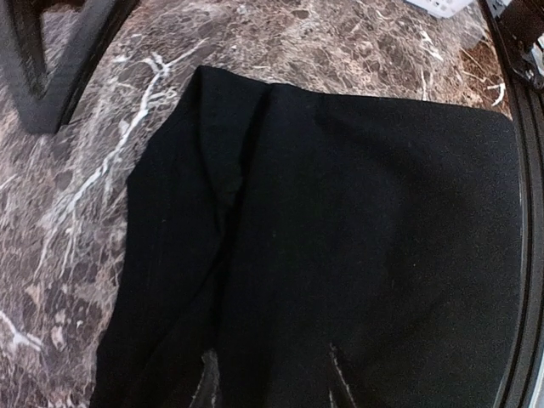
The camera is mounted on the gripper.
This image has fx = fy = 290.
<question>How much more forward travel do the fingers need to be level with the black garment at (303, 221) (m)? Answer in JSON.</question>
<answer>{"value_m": 0.085}</answer>
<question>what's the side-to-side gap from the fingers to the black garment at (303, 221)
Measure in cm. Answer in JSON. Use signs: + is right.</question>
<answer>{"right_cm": 1.9}</answer>
